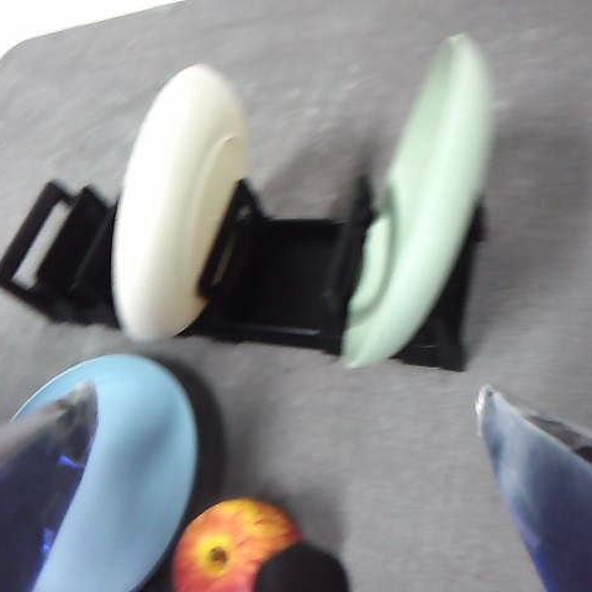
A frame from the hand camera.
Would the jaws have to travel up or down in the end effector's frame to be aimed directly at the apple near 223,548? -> To aim directly at the apple near 223,548, the end effector must shift, in its own frame, down.
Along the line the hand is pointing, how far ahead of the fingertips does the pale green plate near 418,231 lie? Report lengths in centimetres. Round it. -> Along the gripper's pointing direction, the pale green plate near 418,231 lies ahead of the fingertips by 12 cm.
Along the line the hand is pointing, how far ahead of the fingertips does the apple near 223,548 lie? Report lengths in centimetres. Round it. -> Along the gripper's pointing direction, the apple near 223,548 lies ahead of the fingertips by 12 cm.
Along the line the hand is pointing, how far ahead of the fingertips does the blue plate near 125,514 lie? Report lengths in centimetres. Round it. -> Along the gripper's pointing direction, the blue plate near 125,514 lies ahead of the fingertips by 21 cm.
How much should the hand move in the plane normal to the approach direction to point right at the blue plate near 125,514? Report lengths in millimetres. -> The alignment correction needed for the blue plate near 125,514 in the gripper frame is 122 mm left and 228 mm down.
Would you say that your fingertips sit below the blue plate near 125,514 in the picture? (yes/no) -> No.
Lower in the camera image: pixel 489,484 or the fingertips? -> Pixel 489,484 is lower in the camera image.
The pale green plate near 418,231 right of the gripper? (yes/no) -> yes
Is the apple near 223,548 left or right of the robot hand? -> Relative to my fingers, the apple near 223,548 is on my left.
